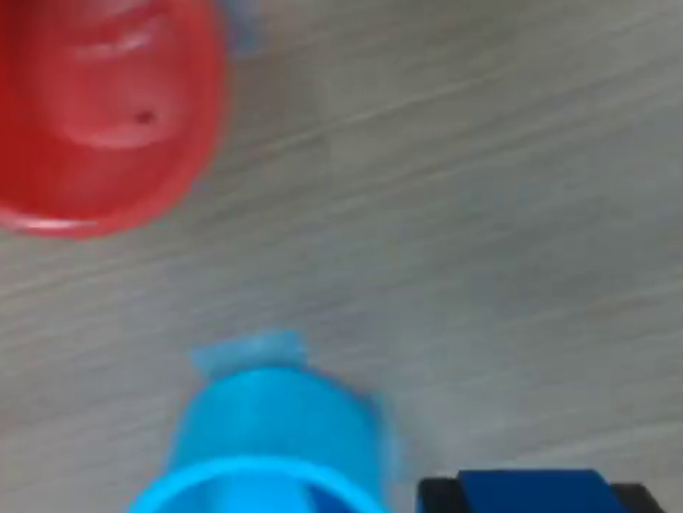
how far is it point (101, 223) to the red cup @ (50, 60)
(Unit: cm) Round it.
8cm

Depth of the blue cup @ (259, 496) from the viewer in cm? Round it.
37cm

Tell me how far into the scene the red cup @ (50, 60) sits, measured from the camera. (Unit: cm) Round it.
31cm

